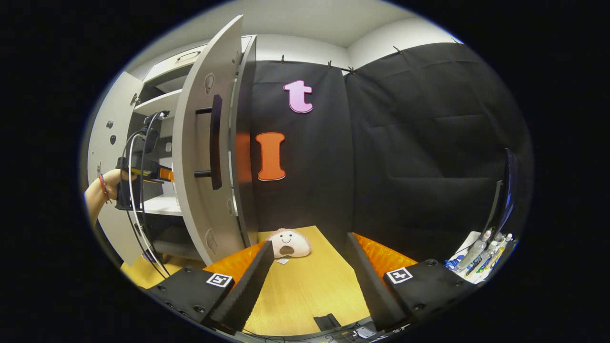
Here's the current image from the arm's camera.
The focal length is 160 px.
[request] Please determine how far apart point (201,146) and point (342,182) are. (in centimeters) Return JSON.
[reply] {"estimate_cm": 92.9}
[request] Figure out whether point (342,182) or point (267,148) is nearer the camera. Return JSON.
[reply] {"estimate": "point (267,148)"}
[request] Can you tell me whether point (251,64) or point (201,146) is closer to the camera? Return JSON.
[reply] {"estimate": "point (201,146)"}
